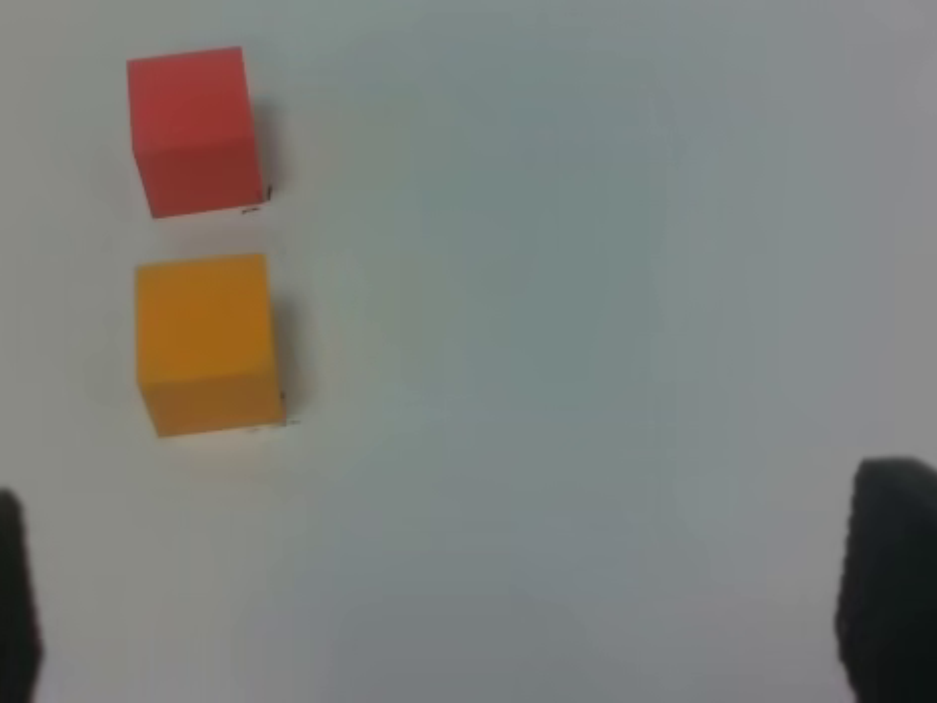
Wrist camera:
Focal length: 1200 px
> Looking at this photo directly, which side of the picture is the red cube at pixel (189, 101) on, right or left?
left
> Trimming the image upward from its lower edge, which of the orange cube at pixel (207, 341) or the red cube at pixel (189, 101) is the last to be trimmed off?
the red cube
